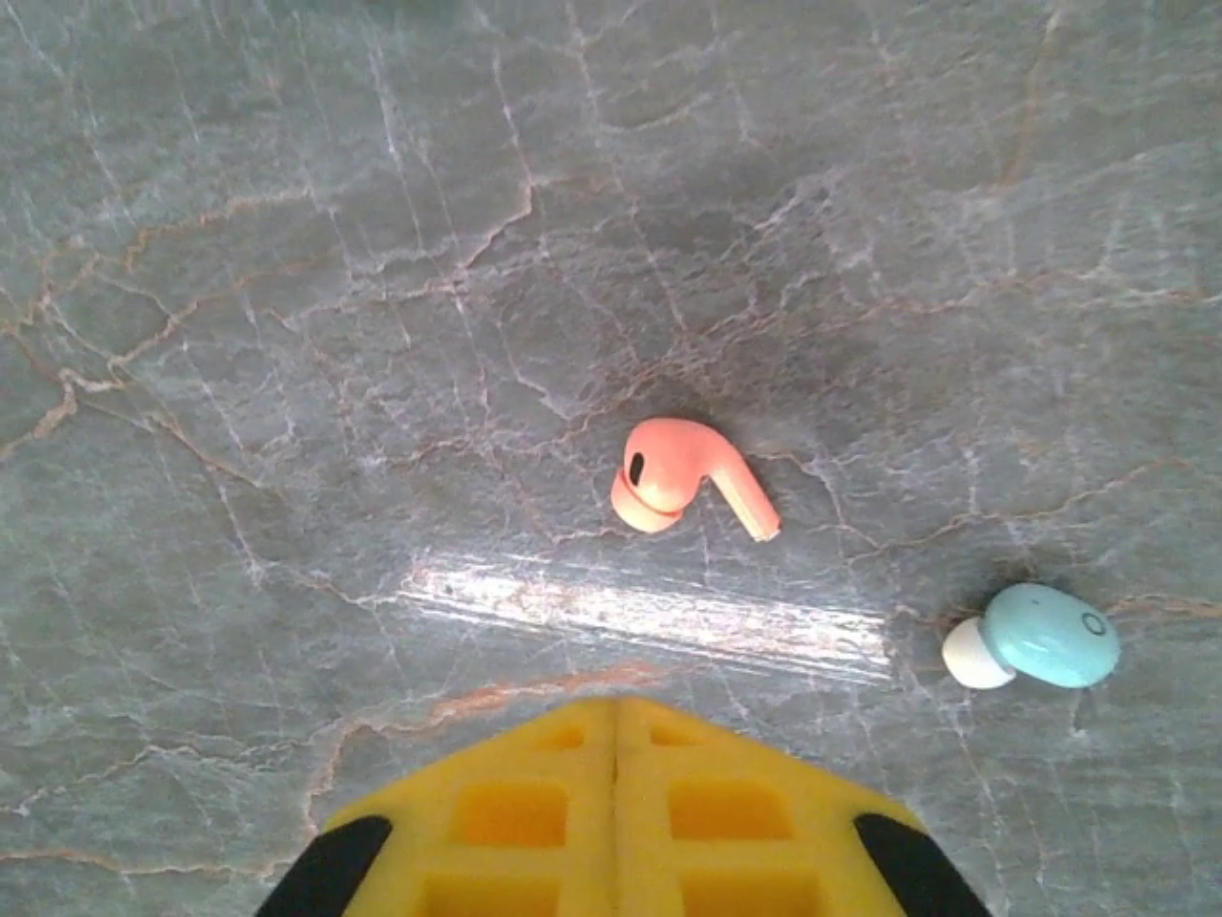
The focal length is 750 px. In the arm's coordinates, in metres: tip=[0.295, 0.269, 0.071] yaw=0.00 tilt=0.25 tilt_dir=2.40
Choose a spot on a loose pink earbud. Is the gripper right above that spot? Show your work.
Loose pink earbud: pixel (678, 474)
Going straight down, the gripper lands at: (672, 555)
Error right in the image ≈ 0.002 m
Error up in the image ≈ 0.019 m
Image right, in the arm's axes = (cos(yaw), sin(yaw)) = (cos(0.00), sin(0.00)) = (1.000, 0.000)
Image up, in the arm's axes = (-sin(yaw), cos(yaw)) = (0.000, 1.000)
Move = error right × image right + error up × image up = 0.002 × (1.000, 0.000) + 0.019 × (0.000, 1.000) = (0.002, 0.019) m
Target = tip + move = (0.295, 0.269) + (0.002, 0.019) = (0.297, 0.288) m
Length of the move = √(0.002² + 0.019²) = 0.019 m
Lined up (within 0.02 m)? 0.019 < 0.02, so yes
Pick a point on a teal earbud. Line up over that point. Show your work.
Teal earbud: pixel (1041, 635)
Going straight down, the gripper lands at: (672, 555)
Error right in the image ≈ 0.064 m
Error up in the image ≈ -0.005 m
Image right, in the arm's axes = (cos(yaw), sin(yaw)) = (cos(0.00), sin(0.00)) = (1.000, 0.000)
Image up, in the arm's axes = (-sin(yaw), cos(yaw)) = (0.000, 1.000)
Move = error right × image right + error up × image up = 0.064 × (1.000, 0.000) + (-0.005) × (0.000, 1.000) = (0.064, -0.005) m
Target = tip + move = (0.295, 0.269) + (0.064, -0.005) = (0.359, 0.264) m
Length of the move = √(0.064² + (-0.005)²) = 0.064 m
Already lined up (within 0.02 m)? 0.064 ≥ 0.02, so no
